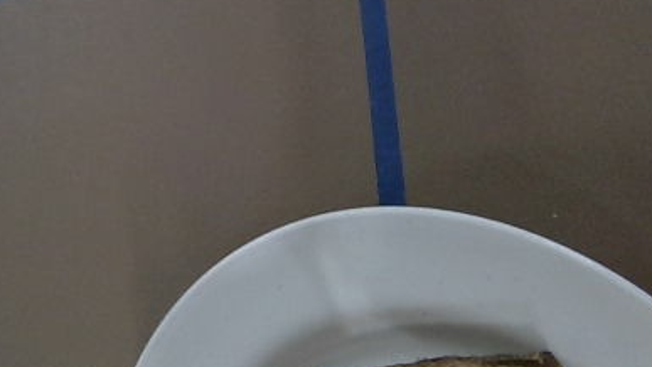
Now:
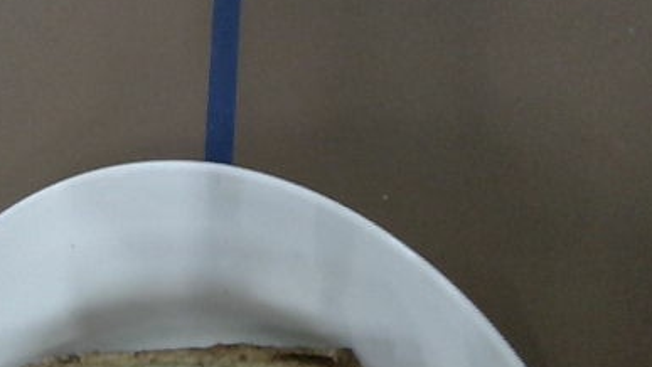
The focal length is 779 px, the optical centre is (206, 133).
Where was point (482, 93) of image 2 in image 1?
[632, 115]
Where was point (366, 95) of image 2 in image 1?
[522, 128]
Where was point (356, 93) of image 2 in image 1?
[512, 127]
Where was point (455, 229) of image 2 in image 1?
[626, 239]
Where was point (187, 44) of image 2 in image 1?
[347, 101]
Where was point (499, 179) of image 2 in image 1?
out of view
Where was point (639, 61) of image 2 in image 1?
out of view
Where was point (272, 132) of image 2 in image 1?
[438, 170]
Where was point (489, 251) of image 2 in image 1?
out of view
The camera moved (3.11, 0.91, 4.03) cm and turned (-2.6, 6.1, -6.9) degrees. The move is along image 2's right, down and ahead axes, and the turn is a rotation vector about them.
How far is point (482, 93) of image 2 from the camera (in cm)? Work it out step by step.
In image 1: (632, 115)
Lens distortion: small
Without the rotation = (632, 115) rotated by (2.6, -6.1, 6.9) degrees = (531, 125)
Disparity in x = 531 − 482 = 49 px
Pixels from centre = 531 − 206 = 325 px
Depth = (focal length × move right − pixels from centre × move ahead) ÷ disparity = (779 × 3.11 − 325 × 4.03) ÷ 49 = (2422.69 − 1309.75) ÷ 49 = 1112.94 ÷ 49 = 22.7 cm
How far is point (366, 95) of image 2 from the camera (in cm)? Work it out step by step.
In image 1: (522, 128)
Lens distortion: small
Without the rotation = (522, 128) rotated by (2.6, -6.1, 6.9) degrees = (430, 125)
Disparity in x = 430 − 366 = 64 px
Pixels from centre = 430 − 206 = 224 px
Depth = (focal length × move right − pixels from centre × move ahead) ÷ disparity = (779 × 3.11 − 224 × 4.03) ÷ 64 = (2422.69 − 902.72) ÷ 64 = 1519.97 ÷ 64 = 23.7 cm
